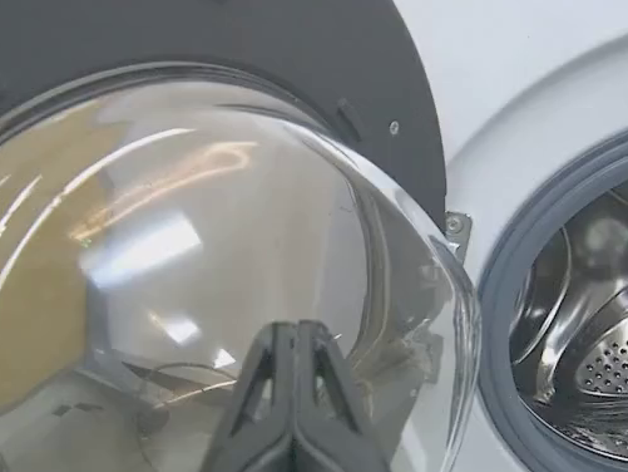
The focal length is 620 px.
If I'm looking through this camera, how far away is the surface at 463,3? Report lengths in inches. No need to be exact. 17
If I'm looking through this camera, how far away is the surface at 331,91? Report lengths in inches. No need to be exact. 12
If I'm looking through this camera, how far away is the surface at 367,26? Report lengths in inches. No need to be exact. 12
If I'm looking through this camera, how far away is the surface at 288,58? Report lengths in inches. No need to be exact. 11
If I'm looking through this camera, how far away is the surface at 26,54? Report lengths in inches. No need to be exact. 8
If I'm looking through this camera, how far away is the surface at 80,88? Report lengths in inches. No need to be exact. 8
